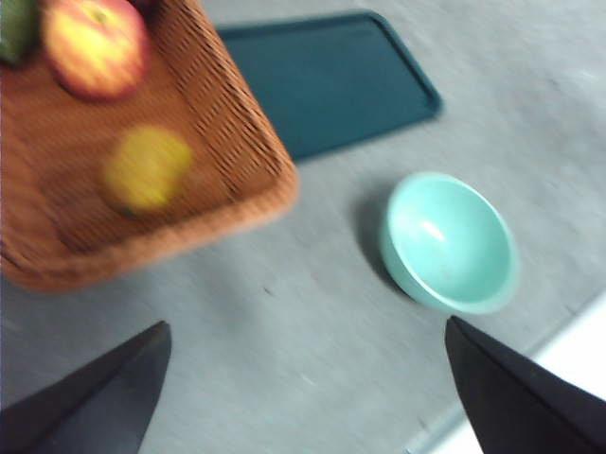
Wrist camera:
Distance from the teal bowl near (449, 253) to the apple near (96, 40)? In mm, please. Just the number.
340
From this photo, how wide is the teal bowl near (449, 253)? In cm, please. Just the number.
12.3
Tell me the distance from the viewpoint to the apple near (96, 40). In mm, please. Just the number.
296
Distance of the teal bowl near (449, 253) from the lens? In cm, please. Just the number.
41.3
